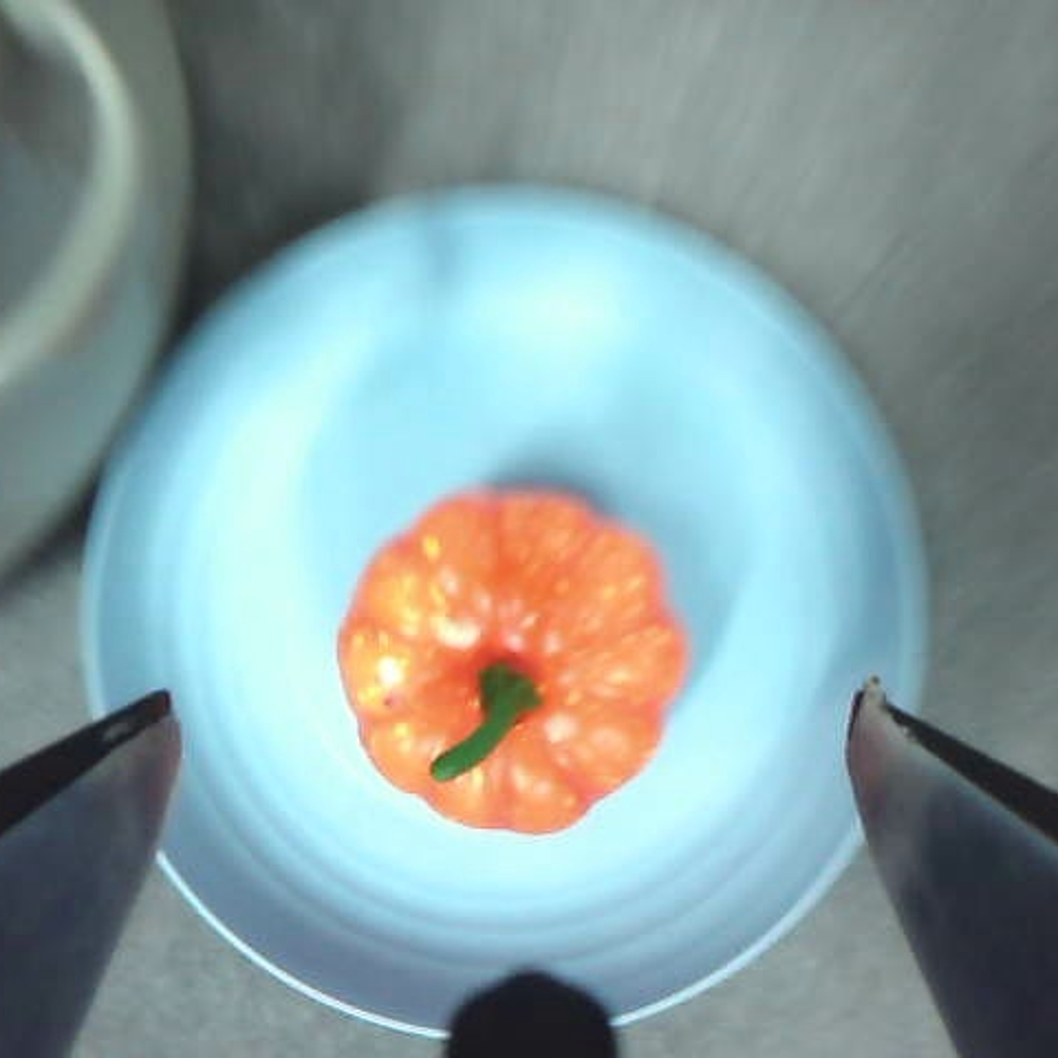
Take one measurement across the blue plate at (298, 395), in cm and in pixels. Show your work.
Physical span ≈ 20.2 cm
Opposite edges: (83, 634), (923, 585)
Span in the image = √((923 - 83)² + (634 - 585)²) = 841 px
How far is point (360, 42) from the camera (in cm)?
28.0
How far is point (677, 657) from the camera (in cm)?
21.5
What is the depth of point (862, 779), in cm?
12.7
